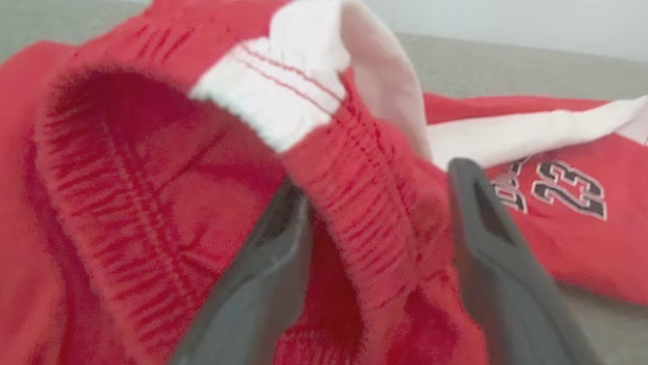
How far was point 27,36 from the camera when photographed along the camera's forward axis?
0.246m

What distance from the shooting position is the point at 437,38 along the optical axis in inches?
13.84

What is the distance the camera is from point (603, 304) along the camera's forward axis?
18.1 centimetres

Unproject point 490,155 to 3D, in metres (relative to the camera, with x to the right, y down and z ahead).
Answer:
(0.072, -0.012, 0.212)

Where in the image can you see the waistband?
[357,223]

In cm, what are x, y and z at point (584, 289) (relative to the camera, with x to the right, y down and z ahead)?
(9.9, 4.1, 18.2)

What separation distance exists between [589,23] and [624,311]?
46.2cm

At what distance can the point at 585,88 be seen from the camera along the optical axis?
1.062ft

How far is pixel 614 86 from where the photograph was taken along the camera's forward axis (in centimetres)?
33.9

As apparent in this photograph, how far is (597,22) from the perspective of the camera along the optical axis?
53.3 centimetres

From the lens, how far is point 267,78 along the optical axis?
0.340 feet

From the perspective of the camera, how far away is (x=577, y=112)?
0.242m
